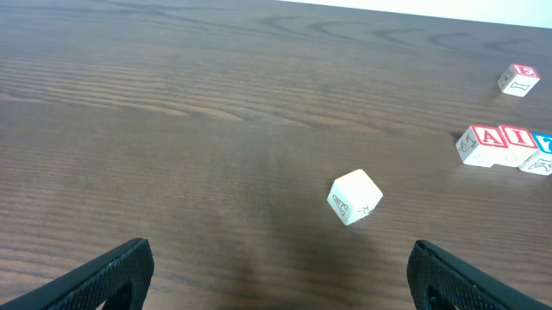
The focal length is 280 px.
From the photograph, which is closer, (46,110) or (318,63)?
(46,110)

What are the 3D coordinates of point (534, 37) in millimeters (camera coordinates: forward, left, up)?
(517, -477, 221)

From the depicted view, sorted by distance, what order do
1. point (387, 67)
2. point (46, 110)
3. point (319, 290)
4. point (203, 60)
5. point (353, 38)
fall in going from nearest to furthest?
1. point (319, 290)
2. point (46, 110)
3. point (203, 60)
4. point (387, 67)
5. point (353, 38)

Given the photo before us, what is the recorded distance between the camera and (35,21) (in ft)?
1.35

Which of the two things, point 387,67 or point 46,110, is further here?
point 387,67

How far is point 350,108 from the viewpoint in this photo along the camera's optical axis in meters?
0.34

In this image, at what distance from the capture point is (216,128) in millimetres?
298

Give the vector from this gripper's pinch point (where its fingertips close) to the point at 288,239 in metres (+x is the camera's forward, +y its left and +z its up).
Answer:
(0.130, -0.009, -0.034)

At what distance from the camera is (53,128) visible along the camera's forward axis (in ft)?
0.92

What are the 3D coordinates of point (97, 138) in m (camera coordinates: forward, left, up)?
(0.277, 0.180, 0.017)

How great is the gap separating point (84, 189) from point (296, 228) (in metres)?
0.18

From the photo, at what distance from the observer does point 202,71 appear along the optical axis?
363mm

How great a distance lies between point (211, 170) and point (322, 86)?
0.19 meters

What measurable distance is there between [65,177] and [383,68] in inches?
15.87

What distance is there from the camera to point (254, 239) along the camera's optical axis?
0.22 meters

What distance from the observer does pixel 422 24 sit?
515 mm

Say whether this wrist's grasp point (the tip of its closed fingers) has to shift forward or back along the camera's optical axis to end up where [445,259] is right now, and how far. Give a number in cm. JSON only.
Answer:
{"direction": "back", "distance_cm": 1.8}

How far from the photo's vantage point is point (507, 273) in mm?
221

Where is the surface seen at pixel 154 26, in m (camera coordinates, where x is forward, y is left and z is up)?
(0.430, 0.191, 0.200)

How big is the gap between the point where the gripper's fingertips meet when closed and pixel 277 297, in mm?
122

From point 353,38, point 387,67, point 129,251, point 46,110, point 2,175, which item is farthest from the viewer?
point 353,38

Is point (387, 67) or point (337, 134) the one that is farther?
point (387, 67)

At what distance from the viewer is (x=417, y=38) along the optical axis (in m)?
0.48

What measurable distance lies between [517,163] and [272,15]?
0.41 metres

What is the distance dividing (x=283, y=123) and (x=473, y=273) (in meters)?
0.26

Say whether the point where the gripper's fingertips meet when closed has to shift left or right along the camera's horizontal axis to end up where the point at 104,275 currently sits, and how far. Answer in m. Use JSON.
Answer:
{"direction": "left", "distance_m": 0.044}

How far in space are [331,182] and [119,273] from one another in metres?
0.21
